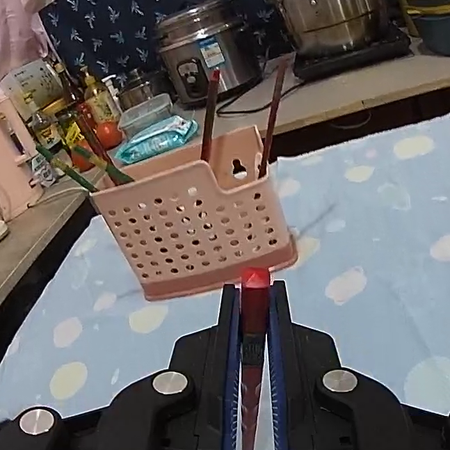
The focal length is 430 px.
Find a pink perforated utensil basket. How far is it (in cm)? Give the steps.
Position in the image: (188, 225)
Opposite edges: (170, 152), (214, 288)
Span in the image = √((214 − 170)² + (288 − 152)²) = 143 px
Actual span ≈ 15.9 cm
Distance = focal length × actual span / span in the image = 430 × 15.9 / 143 = 47.8 cm
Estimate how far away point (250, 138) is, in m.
0.461
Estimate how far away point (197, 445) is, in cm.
6.6
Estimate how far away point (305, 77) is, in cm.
97.4
